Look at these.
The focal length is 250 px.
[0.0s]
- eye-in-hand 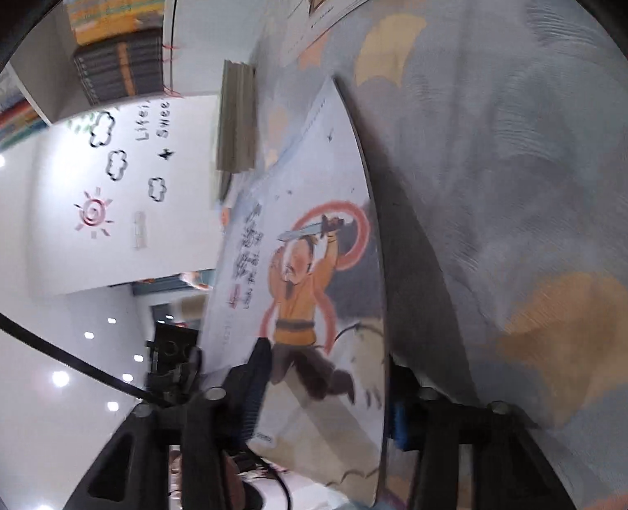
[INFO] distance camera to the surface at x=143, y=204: 1379 millimetres
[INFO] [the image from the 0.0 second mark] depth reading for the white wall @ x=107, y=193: 1263 millimetres
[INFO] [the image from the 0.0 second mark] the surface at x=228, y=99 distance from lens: 318 millimetres
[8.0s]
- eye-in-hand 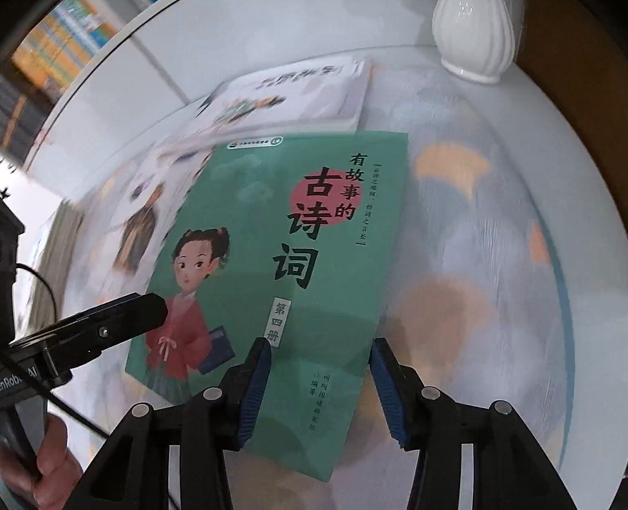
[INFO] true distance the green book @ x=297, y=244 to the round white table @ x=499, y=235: 119 millimetres
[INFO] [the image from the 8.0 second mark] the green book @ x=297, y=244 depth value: 146 millimetres
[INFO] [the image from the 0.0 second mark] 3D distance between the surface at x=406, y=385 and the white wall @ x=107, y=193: 1920 millimetres
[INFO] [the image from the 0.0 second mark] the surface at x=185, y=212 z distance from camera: 1497 millimetres
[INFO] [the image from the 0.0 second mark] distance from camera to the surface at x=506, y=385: 57 millimetres
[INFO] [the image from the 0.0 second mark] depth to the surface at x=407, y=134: 91 millimetres
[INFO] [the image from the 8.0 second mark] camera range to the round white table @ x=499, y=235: 117 millimetres
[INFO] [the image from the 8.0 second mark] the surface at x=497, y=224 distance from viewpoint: 119 millimetres
